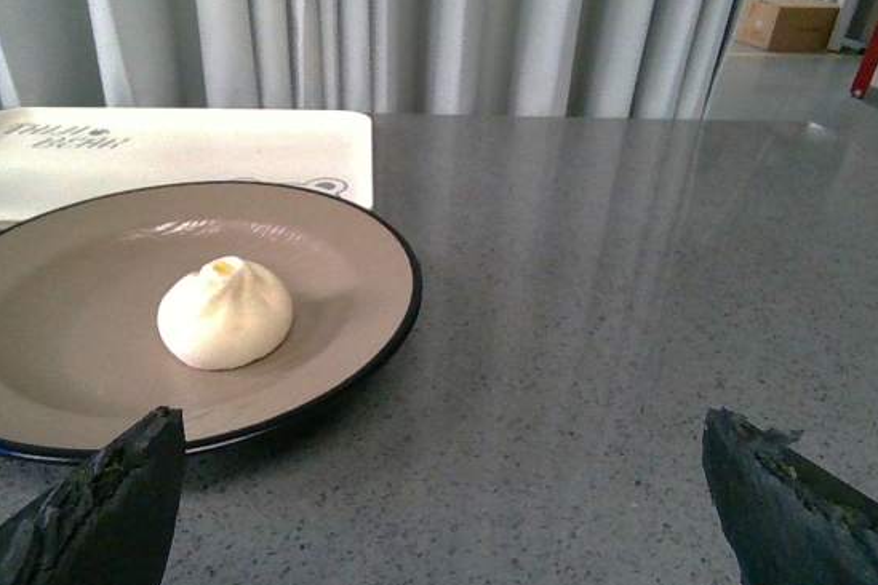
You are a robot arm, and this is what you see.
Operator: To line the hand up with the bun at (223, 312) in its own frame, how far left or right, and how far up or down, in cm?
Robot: 7.3 cm left; 7.2 cm down
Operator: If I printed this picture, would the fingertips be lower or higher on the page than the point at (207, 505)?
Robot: higher
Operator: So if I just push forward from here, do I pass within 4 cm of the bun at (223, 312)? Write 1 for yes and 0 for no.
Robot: 0
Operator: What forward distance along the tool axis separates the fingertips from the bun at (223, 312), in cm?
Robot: 14.5 cm
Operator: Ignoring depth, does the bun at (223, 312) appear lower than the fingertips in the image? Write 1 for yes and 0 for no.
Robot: 0
